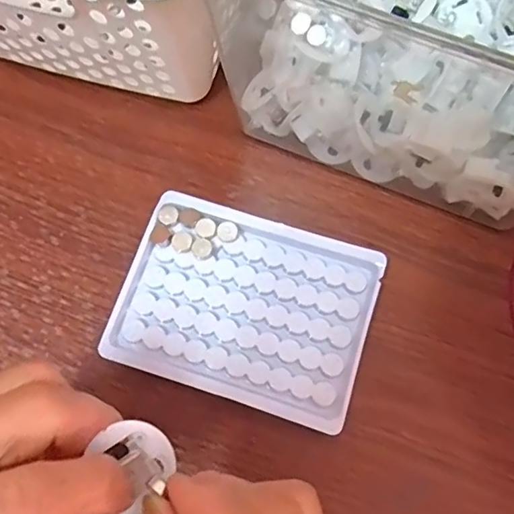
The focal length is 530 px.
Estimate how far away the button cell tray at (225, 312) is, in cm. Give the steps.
Edge pixels: (130, 268), (363, 347)
Physical size ≈ 13.3 cm
Apparent size = √((363 - 130)² + (347 - 268)²) = 246 px
Distance = focal length · physical size / apparent size = 530 · 13.3 / 246 = 28.7 cm
